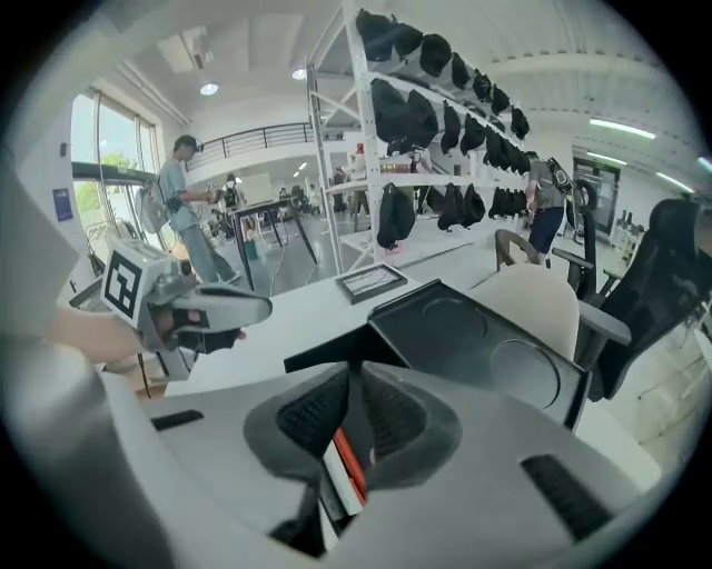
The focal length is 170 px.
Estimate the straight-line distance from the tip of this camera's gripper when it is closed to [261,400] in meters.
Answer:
0.06

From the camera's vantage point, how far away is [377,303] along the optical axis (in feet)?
1.16

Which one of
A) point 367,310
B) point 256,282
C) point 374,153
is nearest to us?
point 367,310

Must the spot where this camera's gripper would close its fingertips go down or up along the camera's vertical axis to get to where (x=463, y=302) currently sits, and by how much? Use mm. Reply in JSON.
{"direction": "up", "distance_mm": 23}

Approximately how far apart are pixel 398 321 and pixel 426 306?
0.160ft

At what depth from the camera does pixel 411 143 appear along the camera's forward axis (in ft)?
1.81

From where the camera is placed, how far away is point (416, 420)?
0.197 feet

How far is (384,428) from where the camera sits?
8.0 cm

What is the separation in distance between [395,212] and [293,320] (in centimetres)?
52.8

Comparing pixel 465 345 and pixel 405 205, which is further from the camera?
pixel 405 205

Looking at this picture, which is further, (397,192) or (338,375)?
(397,192)

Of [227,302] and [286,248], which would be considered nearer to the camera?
[227,302]

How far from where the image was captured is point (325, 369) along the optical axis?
9.2 centimetres

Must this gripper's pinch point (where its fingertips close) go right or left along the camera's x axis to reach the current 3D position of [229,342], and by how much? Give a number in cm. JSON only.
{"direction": "left", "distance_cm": 15.8}

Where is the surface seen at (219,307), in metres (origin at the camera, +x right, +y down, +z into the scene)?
(-0.134, 0.026, 0.140)

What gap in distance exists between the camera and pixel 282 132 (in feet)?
12.91

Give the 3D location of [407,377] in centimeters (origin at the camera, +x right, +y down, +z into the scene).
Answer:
(2.9, 5.2, 8.2)

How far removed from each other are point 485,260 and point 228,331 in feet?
7.30

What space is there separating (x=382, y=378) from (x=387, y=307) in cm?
13.8

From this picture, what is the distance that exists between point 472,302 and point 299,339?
289mm

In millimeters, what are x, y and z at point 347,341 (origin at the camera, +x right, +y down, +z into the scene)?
(-9, 80, 216)

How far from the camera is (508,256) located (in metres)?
0.84

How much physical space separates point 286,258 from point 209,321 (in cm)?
225.7

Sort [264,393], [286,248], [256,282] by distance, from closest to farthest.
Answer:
[264,393], [256,282], [286,248]

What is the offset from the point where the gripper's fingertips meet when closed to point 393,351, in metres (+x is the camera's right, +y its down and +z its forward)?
(0.049, 0.024, 0.067)

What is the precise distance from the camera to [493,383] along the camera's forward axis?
0.370ft

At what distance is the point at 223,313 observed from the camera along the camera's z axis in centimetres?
14.3
